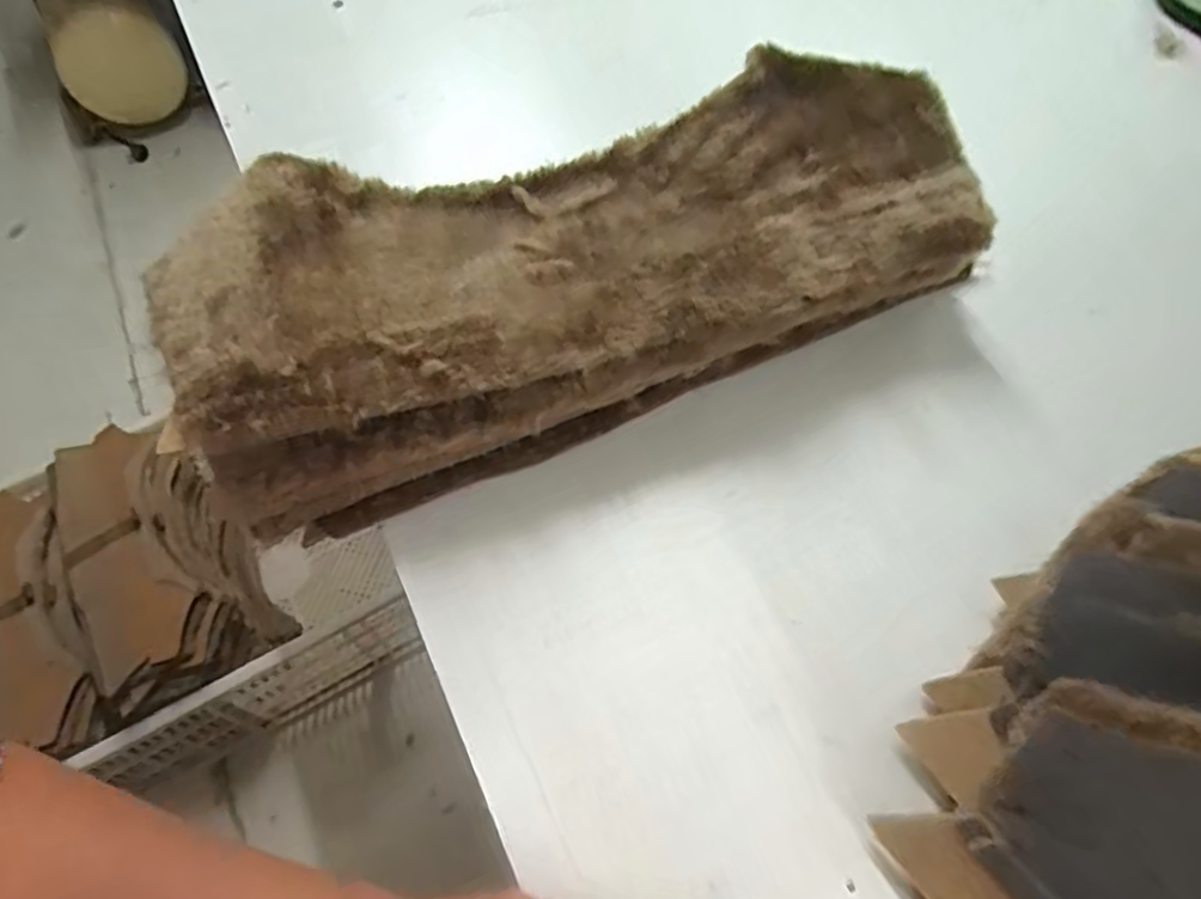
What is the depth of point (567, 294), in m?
0.279
